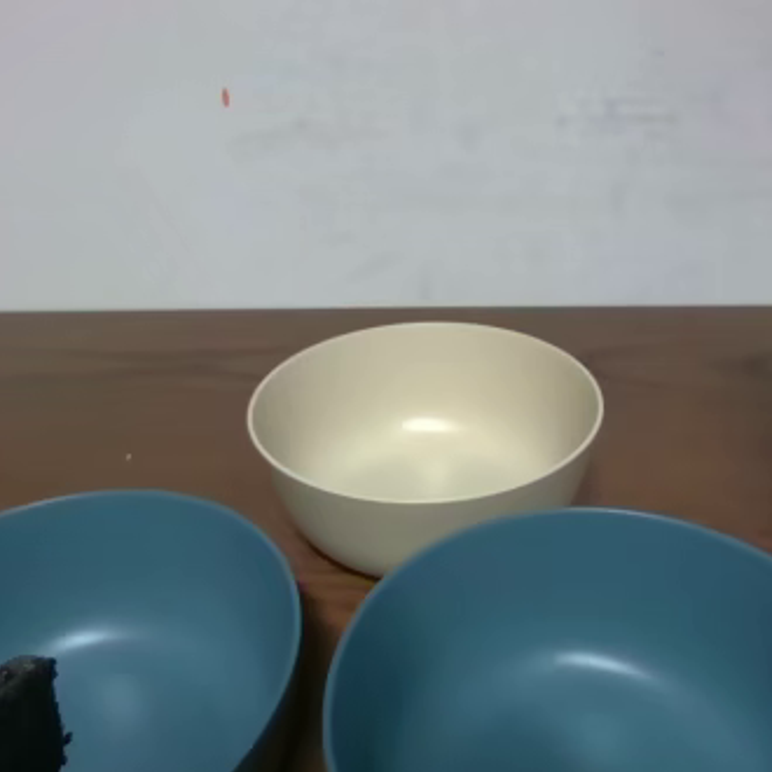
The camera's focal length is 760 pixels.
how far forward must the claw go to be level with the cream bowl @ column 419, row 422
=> Roughly 335 mm.
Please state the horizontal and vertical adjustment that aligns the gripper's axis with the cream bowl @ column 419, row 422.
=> 7 mm right / 126 mm down.
